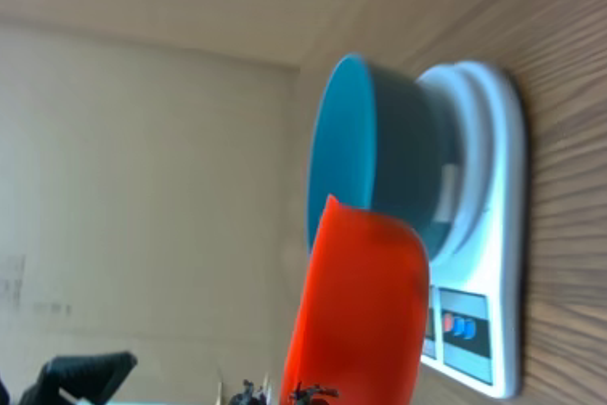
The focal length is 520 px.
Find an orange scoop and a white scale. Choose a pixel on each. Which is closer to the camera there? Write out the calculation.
Orange scoop: pixel (355, 346), depth ≈ 12.2 cm
White scale: pixel (472, 330), depth ≈ 33.8 cm
Compare the depths: 12.2 < 33.8
Closer to the camera: orange scoop
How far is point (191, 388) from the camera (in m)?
1.188
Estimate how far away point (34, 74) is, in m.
1.054
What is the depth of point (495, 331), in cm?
31.4
